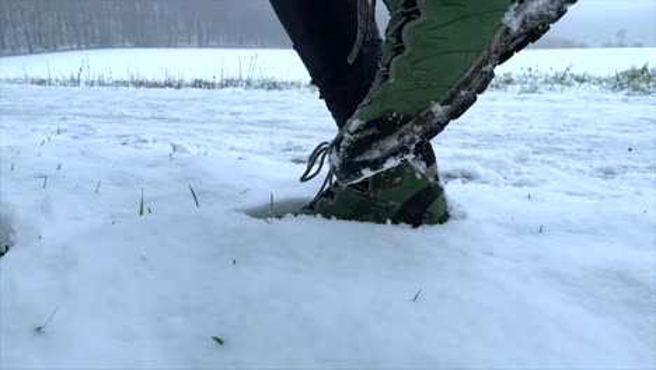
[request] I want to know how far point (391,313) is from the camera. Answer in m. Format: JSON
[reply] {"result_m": 0.968}
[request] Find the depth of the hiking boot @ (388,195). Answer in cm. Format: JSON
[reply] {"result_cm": 123.7}
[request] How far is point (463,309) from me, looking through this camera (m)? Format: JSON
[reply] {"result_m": 0.979}
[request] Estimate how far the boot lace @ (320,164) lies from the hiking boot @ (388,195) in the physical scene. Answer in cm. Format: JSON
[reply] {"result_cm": 14.2}
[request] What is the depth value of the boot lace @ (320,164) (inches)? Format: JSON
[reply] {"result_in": 50.5}
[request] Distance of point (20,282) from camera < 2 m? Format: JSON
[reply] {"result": true}
